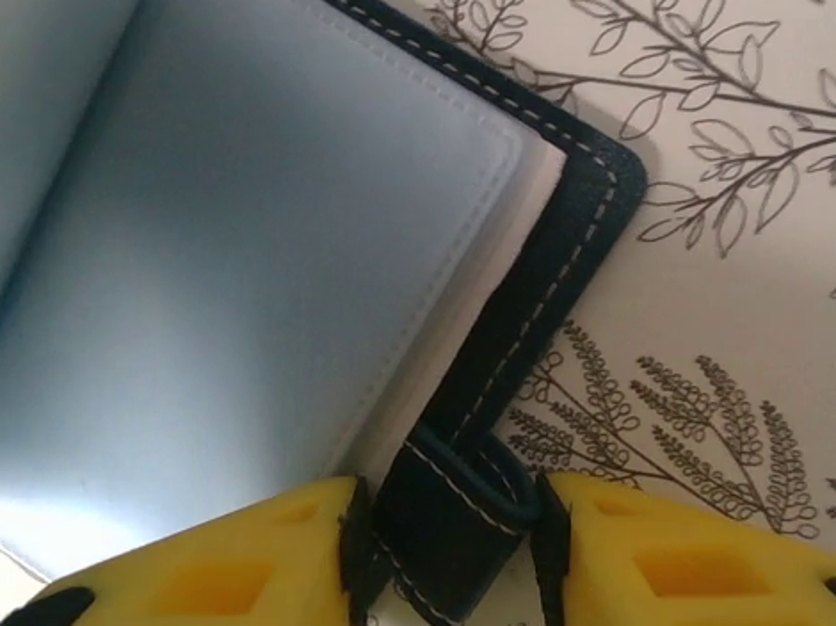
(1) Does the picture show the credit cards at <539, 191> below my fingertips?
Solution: No.
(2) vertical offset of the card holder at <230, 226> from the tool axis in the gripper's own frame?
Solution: For the arm to point straight at the card holder at <230, 226>, its up/down shift in the gripper's own frame is 0.033 m up.
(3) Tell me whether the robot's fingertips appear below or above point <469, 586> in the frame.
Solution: The robot's fingertips appear above point <469, 586> in the frame.
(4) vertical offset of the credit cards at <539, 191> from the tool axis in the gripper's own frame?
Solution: For the arm to point straight at the credit cards at <539, 191>, its up/down shift in the gripper's own frame is 0.040 m up.
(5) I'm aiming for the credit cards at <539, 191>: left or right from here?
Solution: The side of the gripper that the credit cards at <539, 191> is on is the right.
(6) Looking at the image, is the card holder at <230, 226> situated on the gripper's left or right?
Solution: In this image, the card holder at <230, 226> sits on the gripper's left.
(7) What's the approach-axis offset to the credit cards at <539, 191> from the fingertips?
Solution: The along-axis distance from the fingertips to the credit cards at <539, 191> works out to 0.012 m.
